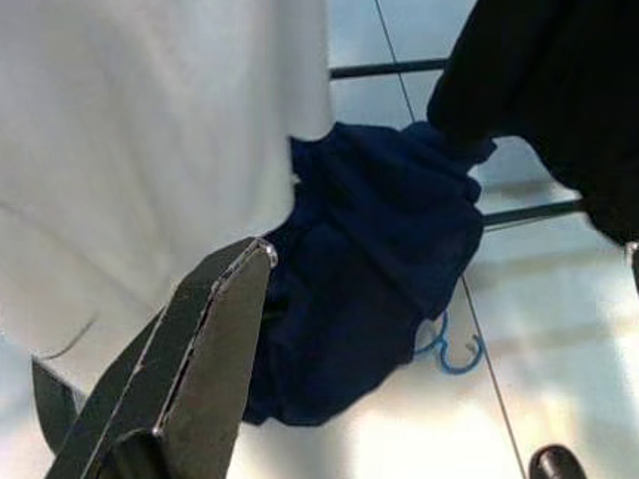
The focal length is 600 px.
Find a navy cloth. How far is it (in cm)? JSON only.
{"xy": [370, 259], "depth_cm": 66.6}
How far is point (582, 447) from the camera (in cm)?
72.5
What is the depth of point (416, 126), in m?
0.755
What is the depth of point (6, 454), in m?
0.610
